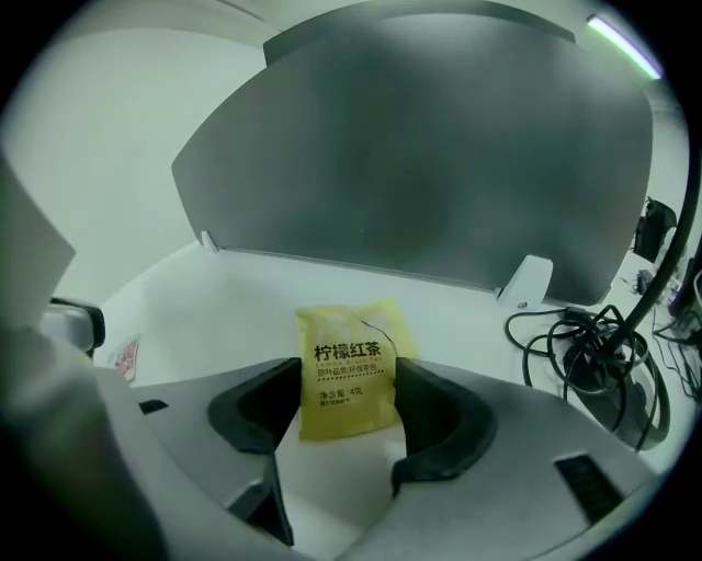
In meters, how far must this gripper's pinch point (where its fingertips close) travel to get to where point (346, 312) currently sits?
0.044

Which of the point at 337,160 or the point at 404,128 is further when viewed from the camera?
the point at 337,160

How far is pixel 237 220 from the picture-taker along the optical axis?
0.802 ft

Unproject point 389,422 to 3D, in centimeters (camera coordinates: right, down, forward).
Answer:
(2.2, 8.0, 7.2)

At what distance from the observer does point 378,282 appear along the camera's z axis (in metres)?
0.187

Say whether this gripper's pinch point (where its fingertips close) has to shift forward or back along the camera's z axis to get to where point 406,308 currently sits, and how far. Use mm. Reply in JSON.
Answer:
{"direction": "forward", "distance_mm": 44}

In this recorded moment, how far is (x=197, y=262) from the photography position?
30.5cm

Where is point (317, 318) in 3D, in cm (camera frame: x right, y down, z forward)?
(-2.8, 3.7, 14.2)

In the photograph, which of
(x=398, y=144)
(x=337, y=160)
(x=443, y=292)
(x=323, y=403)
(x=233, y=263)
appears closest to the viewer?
(x=323, y=403)

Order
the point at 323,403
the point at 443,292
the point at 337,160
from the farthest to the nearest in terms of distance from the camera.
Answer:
the point at 443,292 > the point at 337,160 > the point at 323,403

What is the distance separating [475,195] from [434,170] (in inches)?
1.49

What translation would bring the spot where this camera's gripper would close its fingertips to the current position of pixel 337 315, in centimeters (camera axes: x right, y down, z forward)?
(-0.3, -2.0, 3.5)

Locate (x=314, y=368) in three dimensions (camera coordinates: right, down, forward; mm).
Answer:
(-25, 66, 109)

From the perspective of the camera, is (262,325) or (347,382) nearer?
(347,382)

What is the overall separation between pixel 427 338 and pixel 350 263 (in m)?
0.126

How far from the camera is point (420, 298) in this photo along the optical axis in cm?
15.8

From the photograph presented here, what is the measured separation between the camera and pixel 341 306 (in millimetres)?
155

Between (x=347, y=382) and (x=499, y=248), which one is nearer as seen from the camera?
(x=347, y=382)

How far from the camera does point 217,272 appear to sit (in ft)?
0.816

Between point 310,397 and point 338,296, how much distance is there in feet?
0.327

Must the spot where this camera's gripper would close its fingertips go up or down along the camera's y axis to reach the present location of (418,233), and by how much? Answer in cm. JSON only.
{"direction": "up", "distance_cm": 9.3}

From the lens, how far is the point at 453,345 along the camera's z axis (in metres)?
0.112

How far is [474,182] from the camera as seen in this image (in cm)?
9.9

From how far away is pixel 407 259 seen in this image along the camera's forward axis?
165 mm

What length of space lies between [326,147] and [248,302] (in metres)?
0.184

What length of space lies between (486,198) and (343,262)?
0.165 m
